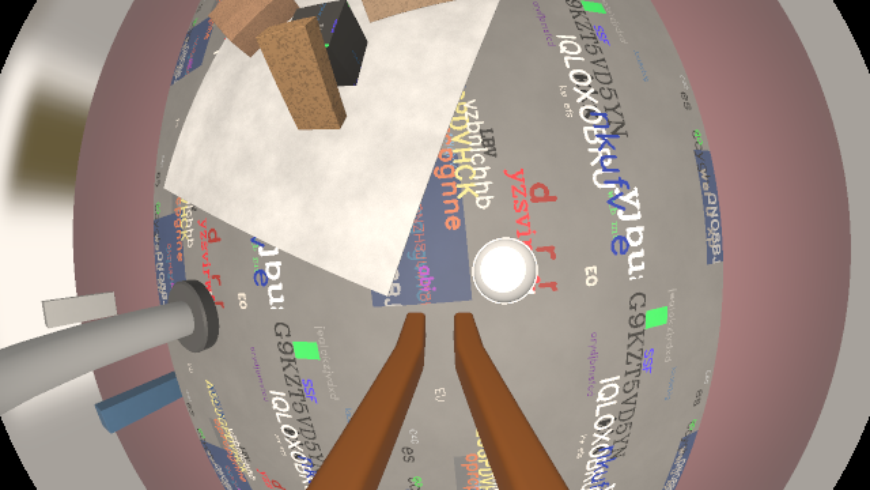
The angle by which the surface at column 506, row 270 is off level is 0°.
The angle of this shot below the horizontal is 84°.
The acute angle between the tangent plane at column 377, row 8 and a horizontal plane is 58°.
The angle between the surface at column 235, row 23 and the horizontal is 1°.
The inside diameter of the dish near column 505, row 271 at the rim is 0.05 meters.
